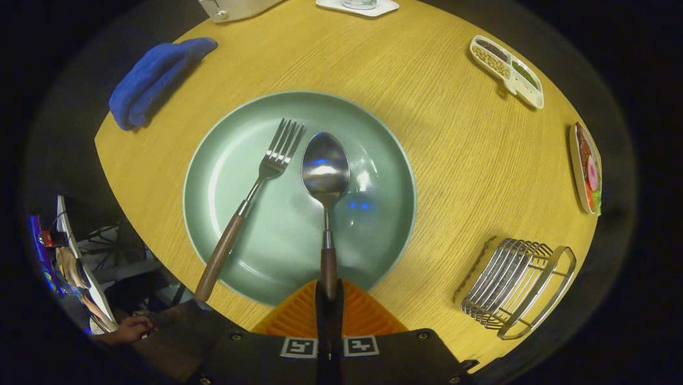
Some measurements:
Is the gap between the camera and the fork at (x=250, y=199) smaller than 22 centimeters?
A: No
B: Yes
Answer: B: Yes
How far off is the green plate at (x=219, y=173) from whoever took this picture?
A: 105 centimeters
B: 18 centimeters
C: 32 centimeters
D: 58 centimeters
Answer: B: 18 centimeters
Quick one: depth of point (x=252, y=309)?
A: 17 centimeters
B: 11 centimeters
Answer: A: 17 centimeters
Where along the depth axis is point (x=180, y=275), counting from the camera?
A: 61 centimeters
B: 33 centimeters
C: 17 centimeters
D: 113 centimeters
Answer: C: 17 centimeters
Need depth of point (x=371, y=138) from the camera.
A: 74 centimeters
B: 36 centimeters
C: 152 centimeters
D: 17 centimeters
Answer: D: 17 centimeters
Give the depth of point (x=292, y=199) relative to the camera.
A: 18 centimeters
B: 38 centimeters
Answer: A: 18 centimeters
Guess how far point (x=163, y=138) is from the lens.
A: 70 centimeters
B: 37 centimeters
C: 10 centimeters
D: 19 centimeters
Answer: D: 19 centimeters
